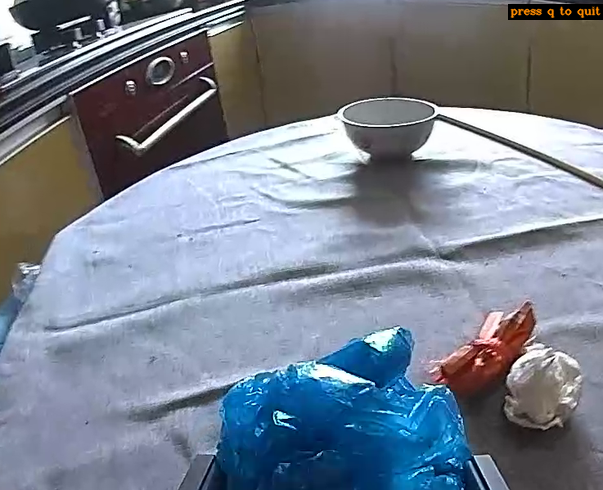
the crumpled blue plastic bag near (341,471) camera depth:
3.5 in
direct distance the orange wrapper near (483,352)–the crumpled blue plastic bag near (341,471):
8.4 in
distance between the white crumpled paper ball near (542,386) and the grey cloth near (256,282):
9.4 in
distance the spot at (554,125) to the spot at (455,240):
14.7 in
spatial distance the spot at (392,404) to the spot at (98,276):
16.3 in
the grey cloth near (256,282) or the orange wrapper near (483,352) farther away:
The grey cloth
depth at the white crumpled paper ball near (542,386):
9.5 in
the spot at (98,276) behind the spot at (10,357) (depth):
3.6 in
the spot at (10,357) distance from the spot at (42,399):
2.8 in
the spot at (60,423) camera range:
11.9 in
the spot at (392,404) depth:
4.0 in
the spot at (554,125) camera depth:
25.9 in
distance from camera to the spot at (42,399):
12.7 in
